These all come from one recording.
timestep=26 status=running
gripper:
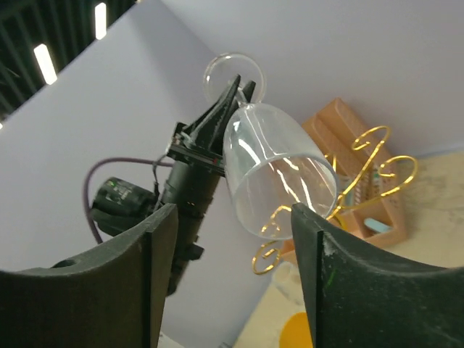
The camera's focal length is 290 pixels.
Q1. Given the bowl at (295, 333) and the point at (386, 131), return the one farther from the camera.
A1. the point at (386, 131)

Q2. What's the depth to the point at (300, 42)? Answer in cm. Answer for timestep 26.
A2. 76.4 centimeters

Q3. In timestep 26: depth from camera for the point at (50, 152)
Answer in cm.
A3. 81.0 centimeters

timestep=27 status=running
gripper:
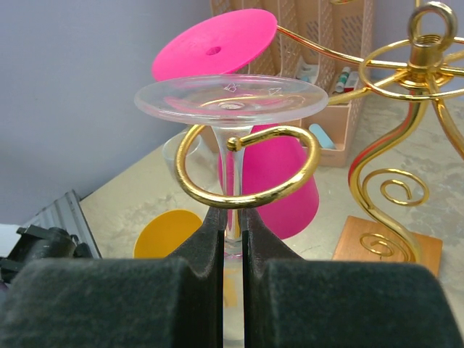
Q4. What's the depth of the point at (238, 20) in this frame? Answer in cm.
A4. 16.7 centimeters

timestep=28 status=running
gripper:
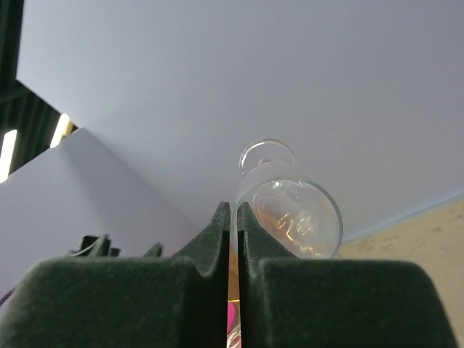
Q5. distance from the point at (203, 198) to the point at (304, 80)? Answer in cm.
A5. 56.8 centimeters

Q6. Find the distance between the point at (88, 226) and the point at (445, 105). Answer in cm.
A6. 104.0 centimeters

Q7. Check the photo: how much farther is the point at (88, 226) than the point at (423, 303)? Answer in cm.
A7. 89.1 centimeters

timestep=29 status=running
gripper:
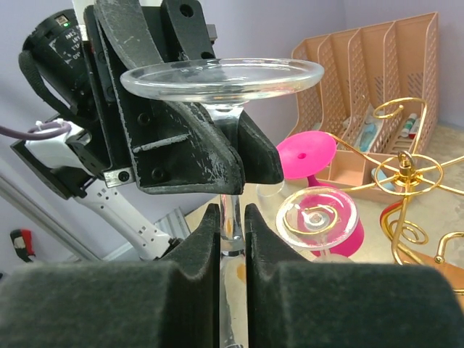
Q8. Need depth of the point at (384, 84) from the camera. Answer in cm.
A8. 66.1 centimeters

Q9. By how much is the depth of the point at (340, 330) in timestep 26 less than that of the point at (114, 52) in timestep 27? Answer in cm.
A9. 53.9 centimeters

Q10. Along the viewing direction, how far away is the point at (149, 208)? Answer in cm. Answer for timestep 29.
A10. 89.3 centimeters

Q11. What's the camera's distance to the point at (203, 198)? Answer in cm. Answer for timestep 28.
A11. 106.5 centimeters

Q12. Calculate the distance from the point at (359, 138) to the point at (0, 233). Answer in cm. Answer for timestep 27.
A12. 59.8 centimeters

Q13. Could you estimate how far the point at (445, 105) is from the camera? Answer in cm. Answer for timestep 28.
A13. 61.5 centimeters

